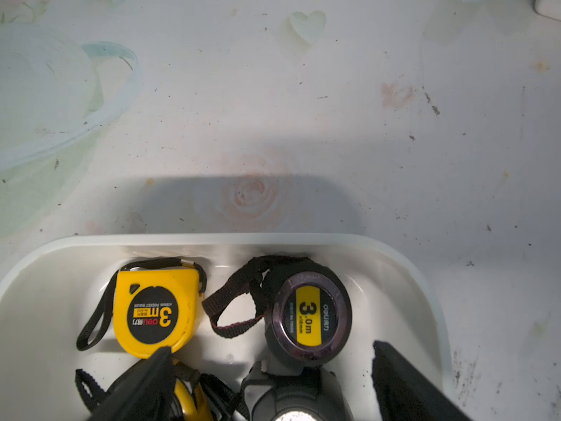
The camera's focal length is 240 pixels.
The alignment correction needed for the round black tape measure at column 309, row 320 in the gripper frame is 27 millimetres to the right and 36 millimetres down.
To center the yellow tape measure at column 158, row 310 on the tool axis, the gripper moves 73 millimetres to the left and 40 millimetres down.
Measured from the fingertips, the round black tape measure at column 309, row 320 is 64 millimetres away.
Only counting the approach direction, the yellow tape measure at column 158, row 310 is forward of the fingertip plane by 56 millimetres.
